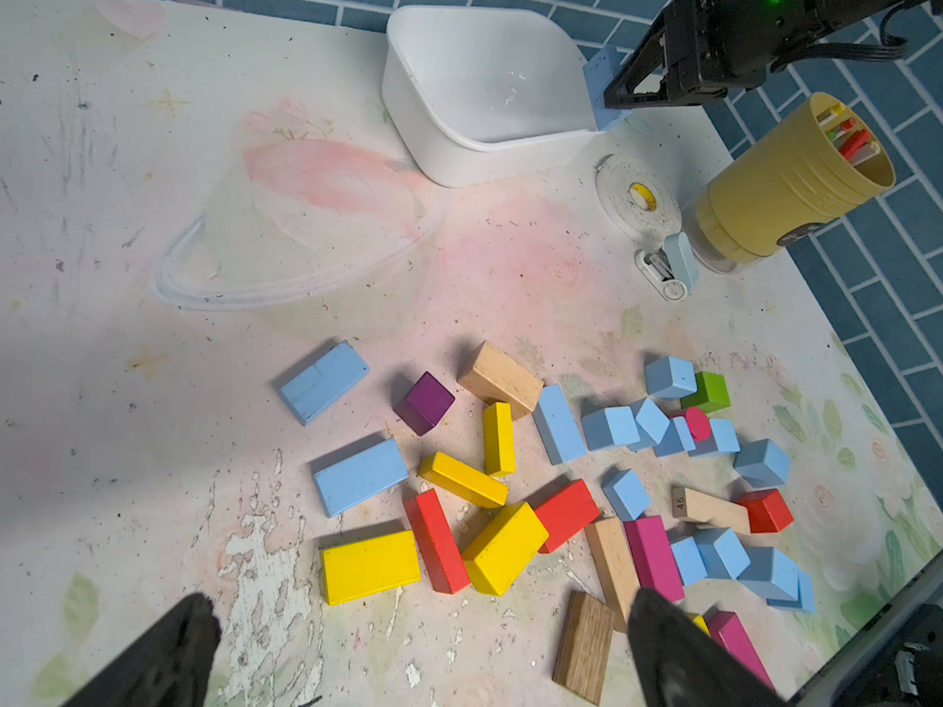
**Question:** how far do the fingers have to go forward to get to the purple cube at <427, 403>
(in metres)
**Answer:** 0.197

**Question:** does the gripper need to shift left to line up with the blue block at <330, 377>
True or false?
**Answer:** True

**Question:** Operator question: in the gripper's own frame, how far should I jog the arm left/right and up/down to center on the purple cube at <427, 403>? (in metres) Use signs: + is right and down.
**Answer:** 0.005, 0.080

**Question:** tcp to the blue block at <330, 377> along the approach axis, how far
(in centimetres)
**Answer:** 20.3

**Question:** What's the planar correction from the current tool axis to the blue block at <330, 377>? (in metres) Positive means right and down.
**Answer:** -0.064, 0.063

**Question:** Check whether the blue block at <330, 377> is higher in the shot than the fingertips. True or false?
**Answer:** True

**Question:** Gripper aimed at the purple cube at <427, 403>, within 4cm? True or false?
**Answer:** False

